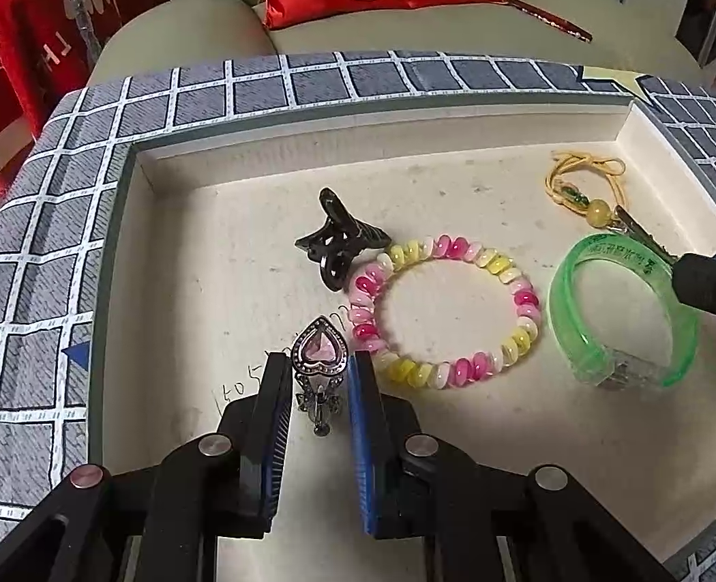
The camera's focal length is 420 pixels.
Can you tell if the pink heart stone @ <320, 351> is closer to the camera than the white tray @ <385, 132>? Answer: yes
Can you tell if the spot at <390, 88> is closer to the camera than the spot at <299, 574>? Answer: no
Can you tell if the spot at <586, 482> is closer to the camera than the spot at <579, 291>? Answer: yes
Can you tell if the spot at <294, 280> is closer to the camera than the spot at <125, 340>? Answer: no
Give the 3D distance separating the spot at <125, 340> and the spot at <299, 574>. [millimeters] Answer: 97 millimeters
